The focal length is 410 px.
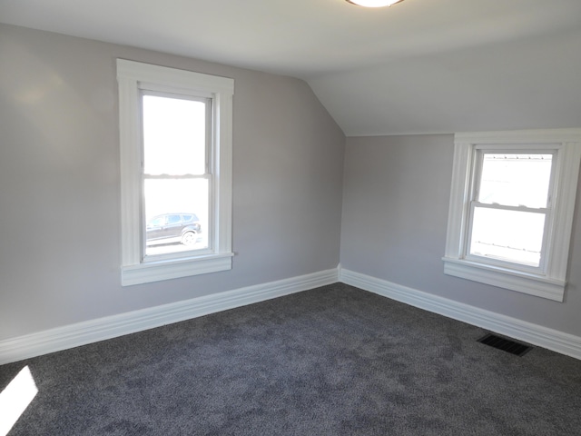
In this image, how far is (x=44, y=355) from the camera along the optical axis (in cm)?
296

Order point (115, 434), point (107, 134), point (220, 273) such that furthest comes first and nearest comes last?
point (220, 273) > point (107, 134) > point (115, 434)

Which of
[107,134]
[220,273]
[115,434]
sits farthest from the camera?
[220,273]

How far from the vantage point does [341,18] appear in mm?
2357

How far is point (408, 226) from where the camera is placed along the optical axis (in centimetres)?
425

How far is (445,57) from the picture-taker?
9.87 feet

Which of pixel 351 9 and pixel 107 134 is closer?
pixel 351 9

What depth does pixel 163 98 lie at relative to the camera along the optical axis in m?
3.41

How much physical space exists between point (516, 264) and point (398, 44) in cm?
211

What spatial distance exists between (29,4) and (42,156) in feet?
3.20

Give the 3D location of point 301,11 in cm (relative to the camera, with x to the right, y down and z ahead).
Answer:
(6, -113, 227)

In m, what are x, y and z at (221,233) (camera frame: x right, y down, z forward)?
(-0.64, 0.15, 3.84)

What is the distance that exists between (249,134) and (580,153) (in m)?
2.70

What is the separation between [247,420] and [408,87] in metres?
2.85

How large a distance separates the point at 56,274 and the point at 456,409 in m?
2.83

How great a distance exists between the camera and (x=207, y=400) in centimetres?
250

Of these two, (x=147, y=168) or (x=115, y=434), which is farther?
(x=147, y=168)

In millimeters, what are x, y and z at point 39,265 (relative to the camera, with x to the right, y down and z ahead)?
(-1775, 337, 2924)

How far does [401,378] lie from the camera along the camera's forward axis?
2803mm

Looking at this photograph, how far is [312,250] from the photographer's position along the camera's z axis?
4.65 metres

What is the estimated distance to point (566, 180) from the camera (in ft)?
10.4

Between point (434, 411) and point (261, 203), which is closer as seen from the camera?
point (434, 411)

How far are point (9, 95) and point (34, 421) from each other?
6.56ft
